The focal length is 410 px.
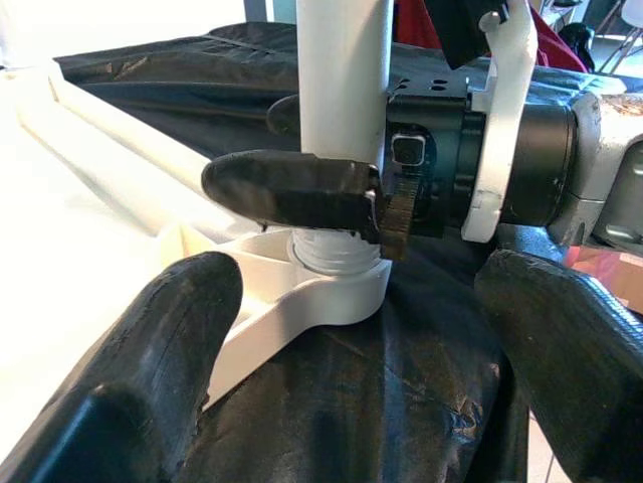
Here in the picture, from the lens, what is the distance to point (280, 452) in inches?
6.08

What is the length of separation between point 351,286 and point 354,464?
7.1 centimetres

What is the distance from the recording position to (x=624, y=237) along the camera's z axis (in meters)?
0.135

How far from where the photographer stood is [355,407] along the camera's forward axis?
0.556ft

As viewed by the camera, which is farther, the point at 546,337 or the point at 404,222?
the point at 404,222

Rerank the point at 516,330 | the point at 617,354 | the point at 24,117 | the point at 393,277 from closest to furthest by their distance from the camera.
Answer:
the point at 617,354 < the point at 516,330 < the point at 393,277 < the point at 24,117

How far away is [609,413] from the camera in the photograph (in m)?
0.061

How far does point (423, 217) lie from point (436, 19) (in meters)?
0.066

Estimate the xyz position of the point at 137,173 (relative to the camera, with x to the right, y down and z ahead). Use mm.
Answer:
(-128, -44, 276)

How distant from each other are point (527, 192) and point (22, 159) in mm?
359

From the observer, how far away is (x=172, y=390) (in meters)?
0.065

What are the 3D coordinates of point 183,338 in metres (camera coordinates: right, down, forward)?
(-0.024, 0.017, 0.070)

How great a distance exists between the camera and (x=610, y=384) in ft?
0.200

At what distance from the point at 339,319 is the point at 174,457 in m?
0.135

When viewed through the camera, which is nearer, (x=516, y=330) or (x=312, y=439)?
(x=516, y=330)

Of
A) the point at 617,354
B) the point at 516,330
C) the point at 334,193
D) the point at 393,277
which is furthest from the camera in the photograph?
the point at 393,277

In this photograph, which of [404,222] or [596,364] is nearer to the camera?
[596,364]

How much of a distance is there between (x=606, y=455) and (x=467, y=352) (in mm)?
130

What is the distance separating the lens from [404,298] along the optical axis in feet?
0.711

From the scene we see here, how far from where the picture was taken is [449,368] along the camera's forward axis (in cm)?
18.3

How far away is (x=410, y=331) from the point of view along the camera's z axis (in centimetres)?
19.9

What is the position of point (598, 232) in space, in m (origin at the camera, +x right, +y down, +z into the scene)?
(0.093, -0.002, 0.139)

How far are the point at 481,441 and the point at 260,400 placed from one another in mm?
90
